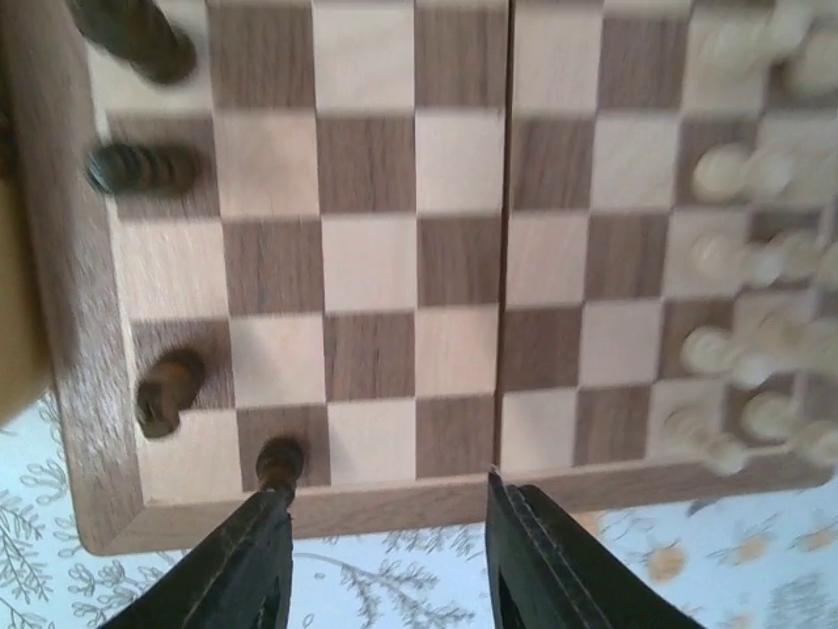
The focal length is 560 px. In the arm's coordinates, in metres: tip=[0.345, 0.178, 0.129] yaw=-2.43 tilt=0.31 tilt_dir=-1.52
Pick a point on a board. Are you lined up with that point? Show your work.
Board: at (407, 267)
Where the gripper would land: (349, 366)
Offset right in the image ≈ 0.020 m
Offset up in the image ≈ 0.032 m
Image right, in the arm's axes = (cos(yaw), sin(yaw)) = (cos(-2.43), sin(-2.43)) = (-0.757, -0.653)
Image up, in the arm's axes = (-sin(yaw), cos(yaw)) = (0.653, -0.757)
Move = offset right * image right + offset up * image up = 0.020 * (-0.757, -0.653) + 0.032 * (0.653, -0.757) = (0.006, -0.037) m
Goal = tip + move = (0.345, 0.178) + (0.006, -0.037) = (0.351, 0.141) m
Length of the move = sqrt(0.006^2 + (-0.037)^2) = 0.037 m
Lined up (within 0.02 m)? 0.037 >= 0.02, so no
